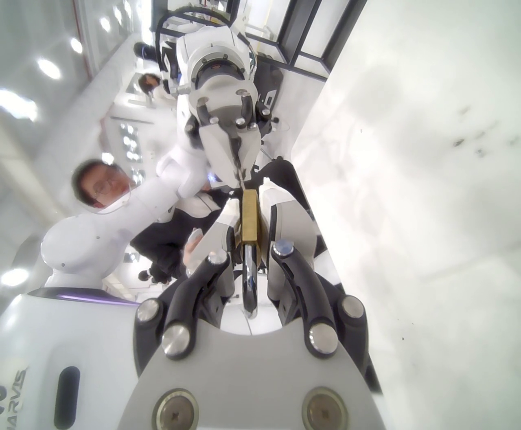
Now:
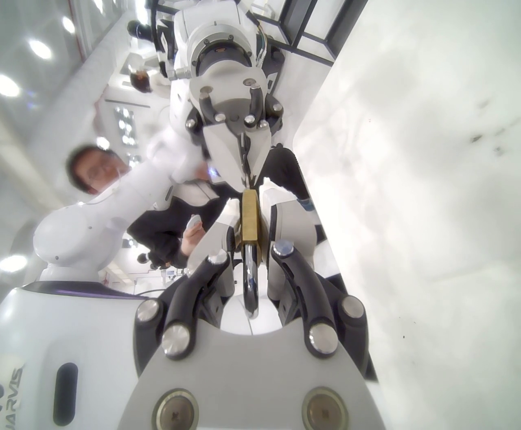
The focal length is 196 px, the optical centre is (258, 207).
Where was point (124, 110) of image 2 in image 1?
[129, 126]
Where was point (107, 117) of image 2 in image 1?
[112, 134]
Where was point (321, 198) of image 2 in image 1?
[320, 208]
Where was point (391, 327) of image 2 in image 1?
[390, 329]
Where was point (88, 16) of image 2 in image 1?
[95, 38]
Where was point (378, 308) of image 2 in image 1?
[376, 310]
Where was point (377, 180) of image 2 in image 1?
[370, 186]
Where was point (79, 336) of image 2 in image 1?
[82, 339]
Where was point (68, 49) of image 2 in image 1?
[76, 68]
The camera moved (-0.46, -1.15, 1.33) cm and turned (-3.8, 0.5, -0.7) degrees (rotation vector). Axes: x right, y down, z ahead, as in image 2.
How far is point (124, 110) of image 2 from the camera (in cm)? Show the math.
Match in image 1: (129, 126)
Lens distortion: too large to triangulate
Depth: about 408.8 cm
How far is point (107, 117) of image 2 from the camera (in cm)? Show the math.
Match in image 1: (112, 134)
Lens distortion: too large to triangulate
Depth: about 401.9 cm
